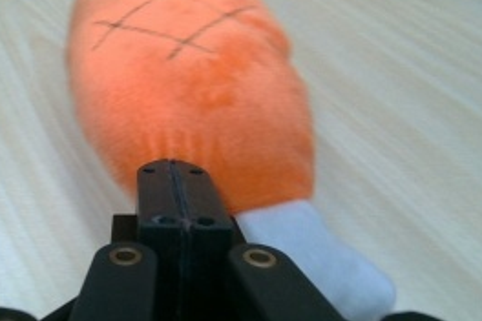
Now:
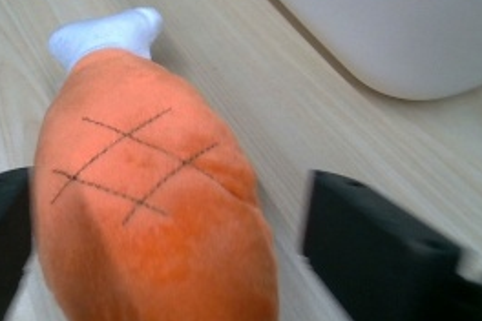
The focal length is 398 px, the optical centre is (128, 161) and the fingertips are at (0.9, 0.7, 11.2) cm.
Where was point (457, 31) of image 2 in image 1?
out of view
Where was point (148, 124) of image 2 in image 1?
out of view
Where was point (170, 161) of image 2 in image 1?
[212, 12]
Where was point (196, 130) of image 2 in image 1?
out of view
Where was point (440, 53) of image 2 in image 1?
out of view
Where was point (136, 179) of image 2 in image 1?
[180, 23]
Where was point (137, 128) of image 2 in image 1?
out of view
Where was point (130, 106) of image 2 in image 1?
out of view
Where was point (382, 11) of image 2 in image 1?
out of view
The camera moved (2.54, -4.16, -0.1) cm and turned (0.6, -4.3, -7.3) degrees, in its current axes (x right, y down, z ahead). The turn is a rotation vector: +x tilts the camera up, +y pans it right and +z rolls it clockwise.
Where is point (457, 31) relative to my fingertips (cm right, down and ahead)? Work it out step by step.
Match in image 1: out of view, so can't triangulate
Estimated depth ~ 14.3 cm
Right of the camera = (x - centre x) * depth / focal length = (457 - 128) * 14.3 / 398 = 11.8 cm
Down from the camera = (y - centre y) * depth / focal length = (31 - 161) * 14.3 / 398 = -4.7 cm
From the fingertips = (right, down, depth) - fingertips = (11.8, -4.7, 14.3) - (0.9, 0.7, 11.2) = (10.9, -5.4, 3.1) cm
Between the fingers? no
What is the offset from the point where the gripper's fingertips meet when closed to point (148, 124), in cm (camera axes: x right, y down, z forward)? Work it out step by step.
Match in image 1: out of view, so can't triangulate
Estimated depth ~ 12.3 cm
Right of the camera = (x - centre x) * depth / focal length = (148 - 128) * 12.3 / 398 = 0.6 cm
Down from the camera = (y - centre y) * depth / focal length = (124 - 161) * 12.3 / 398 = -1.1 cm
From the fingertips = (right, down, depth) - fingertips = (0.6, -1.1, 12.3) - (0.9, 0.7, 11.2) = (-0.3, -1.8, 1.1) cm
Between the fingers? no
